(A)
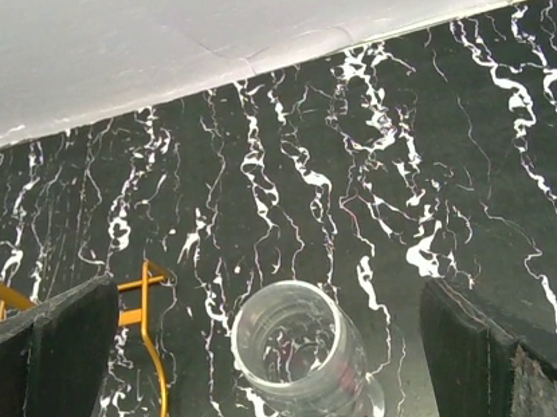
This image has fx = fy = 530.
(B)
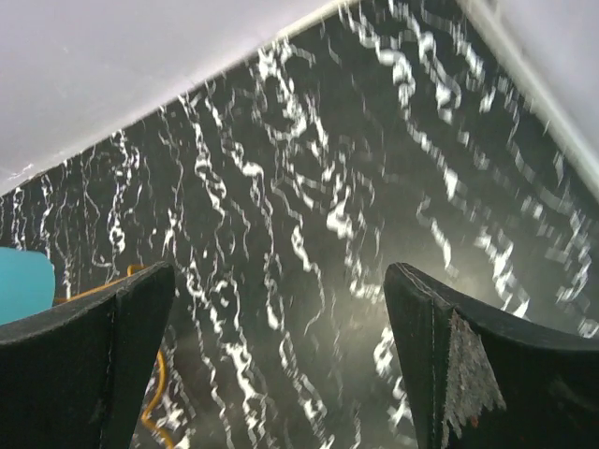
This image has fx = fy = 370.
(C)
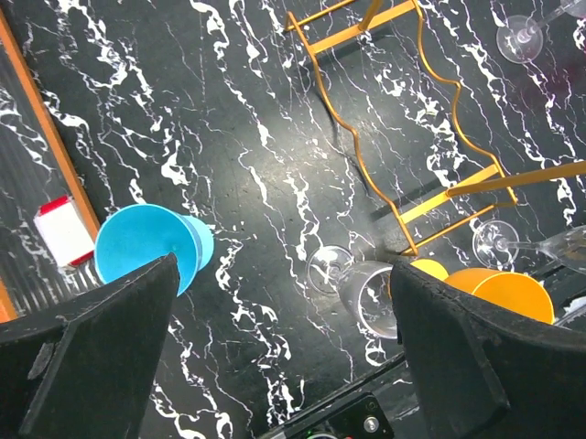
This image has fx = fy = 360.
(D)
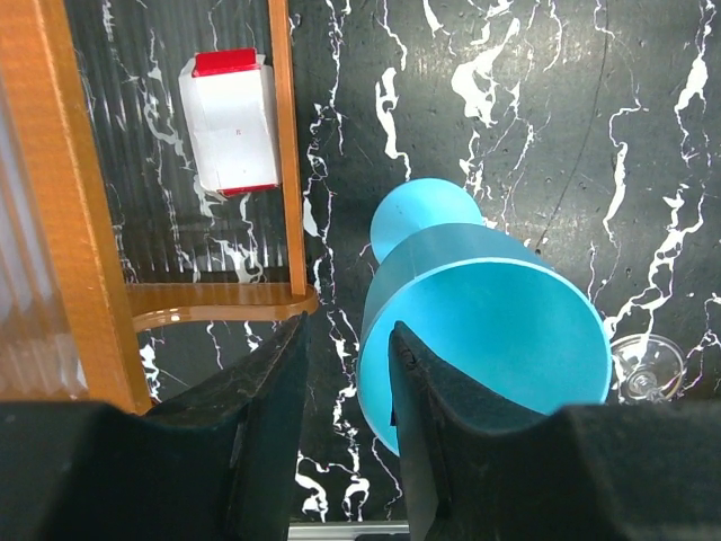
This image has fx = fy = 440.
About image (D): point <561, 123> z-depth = 26 cm
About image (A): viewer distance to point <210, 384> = 45 cm
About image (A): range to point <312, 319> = 31 cm
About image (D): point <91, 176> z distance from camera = 13 cm
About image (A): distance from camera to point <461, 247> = 46 cm
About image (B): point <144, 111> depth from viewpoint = 57 cm
